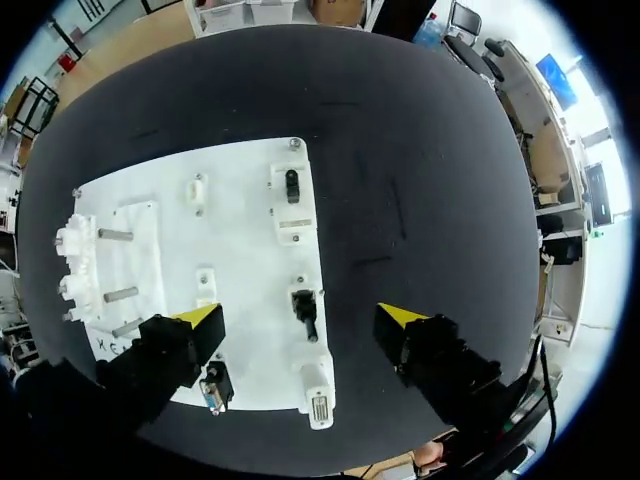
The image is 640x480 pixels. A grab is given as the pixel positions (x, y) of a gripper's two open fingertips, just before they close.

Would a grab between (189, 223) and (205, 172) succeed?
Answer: Yes

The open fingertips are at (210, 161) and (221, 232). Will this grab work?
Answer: No

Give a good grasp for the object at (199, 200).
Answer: [[180, 198], [217, 197]]

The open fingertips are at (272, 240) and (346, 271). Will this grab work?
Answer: No

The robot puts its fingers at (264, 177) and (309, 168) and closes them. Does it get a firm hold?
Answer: Yes

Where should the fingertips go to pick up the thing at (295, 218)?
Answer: [[254, 180], [329, 212]]

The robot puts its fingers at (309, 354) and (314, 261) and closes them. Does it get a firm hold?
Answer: No

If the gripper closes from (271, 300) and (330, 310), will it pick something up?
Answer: Yes

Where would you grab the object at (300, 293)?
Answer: [[278, 313], [327, 309]]

